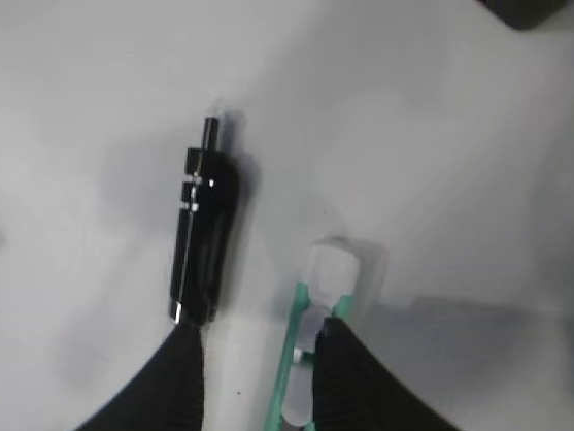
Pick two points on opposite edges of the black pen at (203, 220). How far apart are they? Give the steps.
Physical size ~ 1.5 cm
Edges: (178, 217), (233, 224)
Apparent size = sqrt((233 - 178)**2 + (224 - 217)**2) = 55 px
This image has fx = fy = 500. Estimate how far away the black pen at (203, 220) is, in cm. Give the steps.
Distance = focal length * physical size / apparent size = 500 * 1.5 / 55 = 13.6 cm
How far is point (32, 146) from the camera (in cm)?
15.1
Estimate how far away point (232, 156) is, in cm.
14.3
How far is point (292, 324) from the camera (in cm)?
14.2
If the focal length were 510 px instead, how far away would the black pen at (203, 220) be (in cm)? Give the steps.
Distance = focal length * physical size / apparent size = 510 * 1.5 / 55 = 13.9 cm
